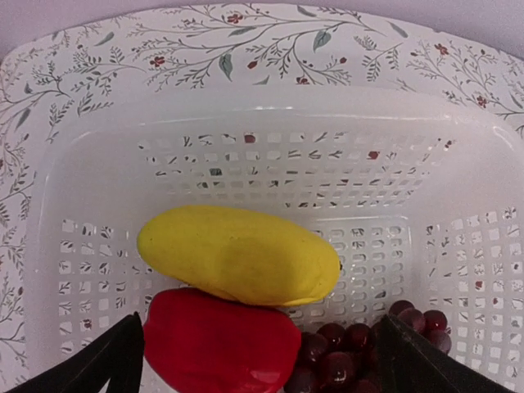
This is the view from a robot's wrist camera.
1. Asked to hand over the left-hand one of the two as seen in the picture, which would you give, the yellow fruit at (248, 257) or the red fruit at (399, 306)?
the yellow fruit
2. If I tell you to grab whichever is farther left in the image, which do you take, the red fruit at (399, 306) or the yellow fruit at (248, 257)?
the yellow fruit
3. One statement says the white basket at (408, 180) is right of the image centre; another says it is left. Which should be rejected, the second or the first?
the second
